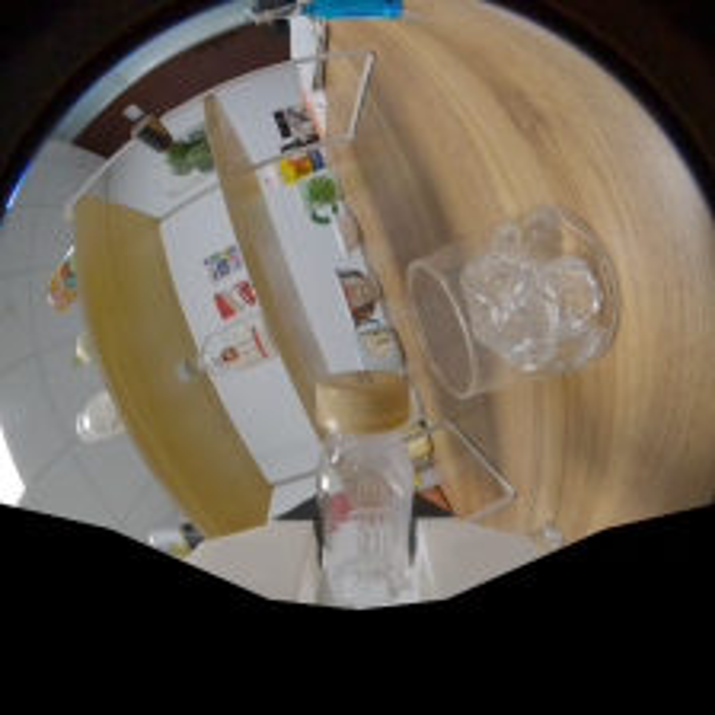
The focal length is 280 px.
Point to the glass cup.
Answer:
(515, 301)

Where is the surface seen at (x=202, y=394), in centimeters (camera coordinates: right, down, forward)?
(-20.9, 4.7, 33.4)

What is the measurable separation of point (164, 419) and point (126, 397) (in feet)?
0.19

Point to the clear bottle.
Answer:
[362,512]

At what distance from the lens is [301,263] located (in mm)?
1900

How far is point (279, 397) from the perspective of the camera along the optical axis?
6.961 feet

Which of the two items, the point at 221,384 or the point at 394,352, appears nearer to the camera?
the point at 394,352

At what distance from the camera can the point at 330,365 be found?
6.885 ft

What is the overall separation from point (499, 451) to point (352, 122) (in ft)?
1.47

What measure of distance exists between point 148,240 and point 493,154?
40.4cm

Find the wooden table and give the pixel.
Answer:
(480,113)

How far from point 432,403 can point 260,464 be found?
194.7cm

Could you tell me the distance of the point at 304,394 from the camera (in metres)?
0.19

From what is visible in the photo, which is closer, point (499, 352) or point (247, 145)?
point (499, 352)

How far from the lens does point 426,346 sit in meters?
0.14

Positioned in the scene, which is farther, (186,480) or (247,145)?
(247,145)

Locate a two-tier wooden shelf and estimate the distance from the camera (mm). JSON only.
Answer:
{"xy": [247, 240], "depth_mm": 159}

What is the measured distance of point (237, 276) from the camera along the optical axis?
1.87 m

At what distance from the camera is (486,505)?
1.178ft

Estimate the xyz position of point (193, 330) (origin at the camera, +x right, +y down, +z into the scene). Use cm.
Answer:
(-129.5, -22.9, 191.9)

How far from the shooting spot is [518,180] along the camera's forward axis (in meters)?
0.11
